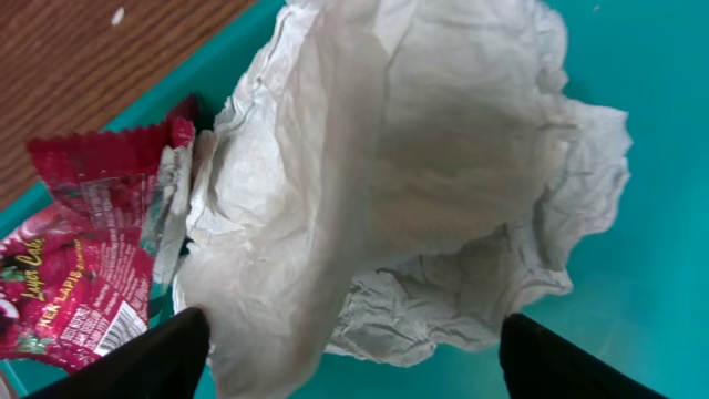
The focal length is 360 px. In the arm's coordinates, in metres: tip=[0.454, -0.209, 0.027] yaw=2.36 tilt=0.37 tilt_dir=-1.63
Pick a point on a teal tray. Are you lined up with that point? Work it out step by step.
Teal tray: pixel (632, 316)
Going straight down, the gripper lands at: (363, 306)
Error right in the image ≈ 0.077 m
Error up in the image ≈ 0.000 m
Image right, in the arm's axes = (cos(yaw), sin(yaw)) = (cos(2.36), sin(2.36)) = (-0.710, 0.704)
Image up, in the arm's axes = (-sin(yaw), cos(yaw)) = (-0.704, -0.710)
Move = error right × image right + error up × image up = 0.077 × (-0.710, 0.704) + 0.000 × (-0.704, -0.710) = (-0.055, 0.054) m
Goal = tip + move = (0.454, -0.209) + (-0.055, 0.054) = (0.399, -0.155) m
Distance to move = √((-0.055)² + 0.054²) = 0.077 m
Lined up (within 0.02 m)? 0.077 ≥ 0.02, so no
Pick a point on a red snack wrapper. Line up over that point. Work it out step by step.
Red snack wrapper: pixel (80, 253)
Going straight down, the gripper lands at: (363, 306)
Error right in the image ≈ -0.098 m
Error up in the image ≈ 0.010 m
Image right, in the arm's axes = (cos(yaw), sin(yaw)) = (cos(2.36), sin(2.36)) = (-0.710, 0.704)
Image up, in the arm's axes = (-sin(yaw), cos(yaw)) = (-0.704, -0.710)
Move = error right × image right + error up × image up = -0.098 × (-0.710, 0.704) + 0.010 × (-0.704, -0.710) = (0.063, -0.076) m
Goal = tip + move = (0.454, -0.209) + (0.063, -0.076) = (0.517, -0.285) m
Distance to move = √(0.063² + (-0.076)²) = 0.099 m
Lined up to begin with (within 0.02 m)? 0.099 ≥ 0.02, so no
